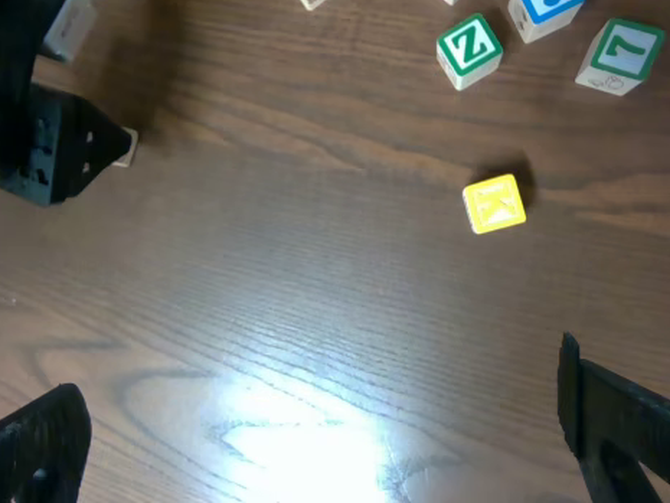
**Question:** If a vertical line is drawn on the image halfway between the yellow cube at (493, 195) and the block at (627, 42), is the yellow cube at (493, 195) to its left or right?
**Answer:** left

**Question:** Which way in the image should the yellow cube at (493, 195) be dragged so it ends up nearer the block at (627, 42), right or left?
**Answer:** right

